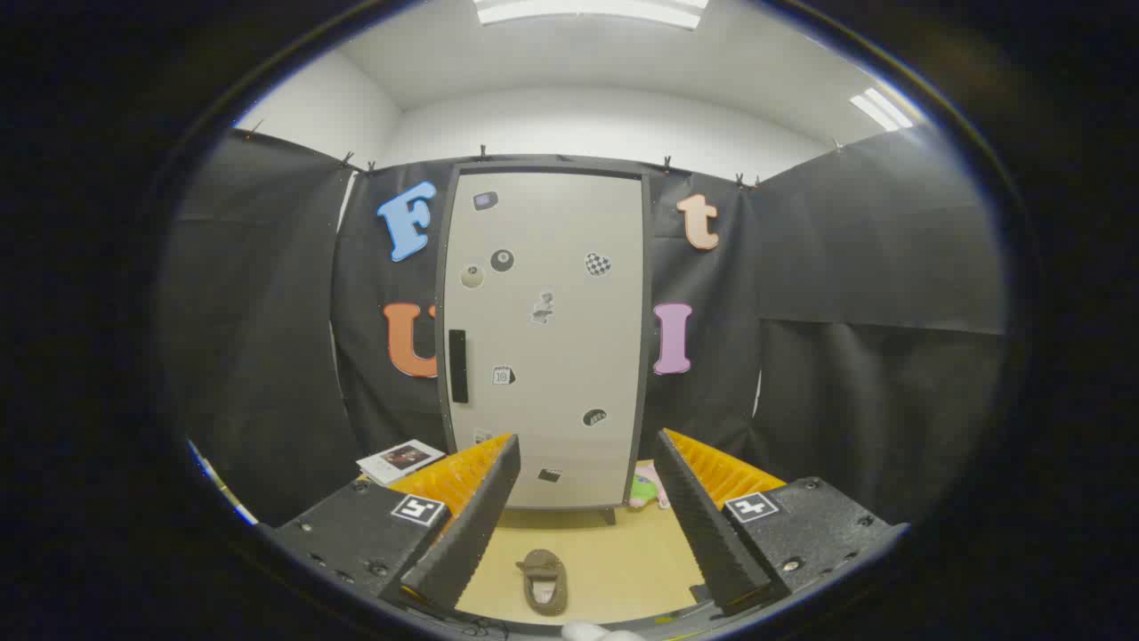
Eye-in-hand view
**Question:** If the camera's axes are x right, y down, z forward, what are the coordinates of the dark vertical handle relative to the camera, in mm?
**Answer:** (-213, 68, 490)

